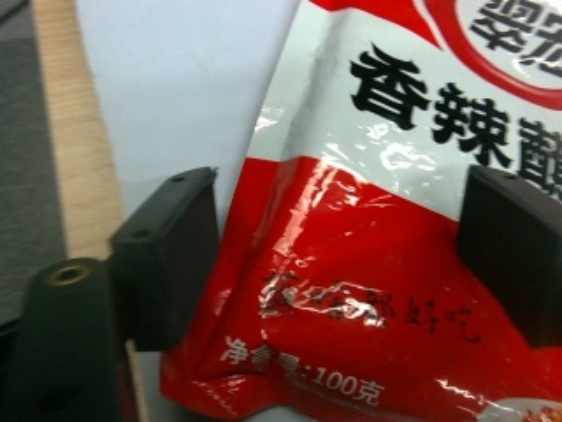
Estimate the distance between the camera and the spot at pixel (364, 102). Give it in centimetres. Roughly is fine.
11 centimetres.
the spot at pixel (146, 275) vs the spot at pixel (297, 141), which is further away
The spot at pixel (297, 141).
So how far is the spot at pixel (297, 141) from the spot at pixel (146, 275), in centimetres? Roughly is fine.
6 centimetres.
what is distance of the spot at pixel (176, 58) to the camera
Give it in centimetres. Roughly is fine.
12 centimetres.
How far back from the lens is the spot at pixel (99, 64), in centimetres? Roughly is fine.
12 centimetres.
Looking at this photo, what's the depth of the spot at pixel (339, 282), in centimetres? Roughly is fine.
9 centimetres.
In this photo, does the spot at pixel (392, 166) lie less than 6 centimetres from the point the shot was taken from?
No.
